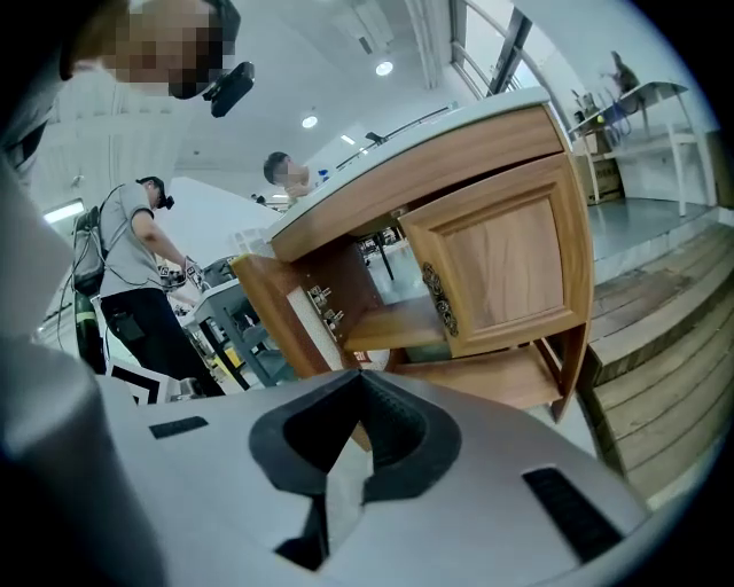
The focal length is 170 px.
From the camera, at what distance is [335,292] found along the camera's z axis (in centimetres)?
50.1

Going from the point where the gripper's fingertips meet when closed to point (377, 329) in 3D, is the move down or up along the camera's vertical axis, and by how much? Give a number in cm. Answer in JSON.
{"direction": "down", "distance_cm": 5.9}

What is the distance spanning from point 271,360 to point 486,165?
1432mm

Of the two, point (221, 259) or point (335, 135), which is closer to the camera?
point (221, 259)

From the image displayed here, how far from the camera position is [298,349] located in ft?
1.073

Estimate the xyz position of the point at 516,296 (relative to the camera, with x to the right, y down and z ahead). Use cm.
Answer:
(23.9, 1.3, 22.2)

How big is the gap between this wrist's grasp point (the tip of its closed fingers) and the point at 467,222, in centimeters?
23.5

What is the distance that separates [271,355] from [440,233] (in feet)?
4.602

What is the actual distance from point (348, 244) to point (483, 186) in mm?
511

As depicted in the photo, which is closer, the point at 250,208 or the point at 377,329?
the point at 377,329

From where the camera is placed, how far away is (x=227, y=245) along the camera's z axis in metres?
2.899

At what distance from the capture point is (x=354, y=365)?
19.20 inches

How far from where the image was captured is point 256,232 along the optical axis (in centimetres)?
361.1

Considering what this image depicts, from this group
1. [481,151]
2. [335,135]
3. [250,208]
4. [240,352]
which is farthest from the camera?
[335,135]

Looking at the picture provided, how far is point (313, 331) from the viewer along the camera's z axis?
384 mm

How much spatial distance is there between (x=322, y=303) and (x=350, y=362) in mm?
191

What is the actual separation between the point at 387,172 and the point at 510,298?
0.272 m

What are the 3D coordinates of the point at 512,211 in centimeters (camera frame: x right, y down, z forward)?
(20.1, -10.5, 18.3)

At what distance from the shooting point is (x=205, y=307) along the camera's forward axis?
72.3 centimetres

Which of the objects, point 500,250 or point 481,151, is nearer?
point 481,151

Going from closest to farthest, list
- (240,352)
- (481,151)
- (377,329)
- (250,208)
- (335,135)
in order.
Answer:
(481,151) → (377,329) → (240,352) → (250,208) → (335,135)

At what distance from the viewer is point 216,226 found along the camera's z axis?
2741 mm

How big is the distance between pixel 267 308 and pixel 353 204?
24.2 cm

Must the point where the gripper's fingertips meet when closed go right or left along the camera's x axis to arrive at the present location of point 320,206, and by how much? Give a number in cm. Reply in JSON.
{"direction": "left", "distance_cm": 7.1}

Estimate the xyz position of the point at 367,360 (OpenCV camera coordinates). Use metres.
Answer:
(0.009, 0.254, 0.579)

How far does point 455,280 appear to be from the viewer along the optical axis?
9.84 inches

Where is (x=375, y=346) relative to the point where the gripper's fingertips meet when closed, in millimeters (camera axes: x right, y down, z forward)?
(34, 94, 314)
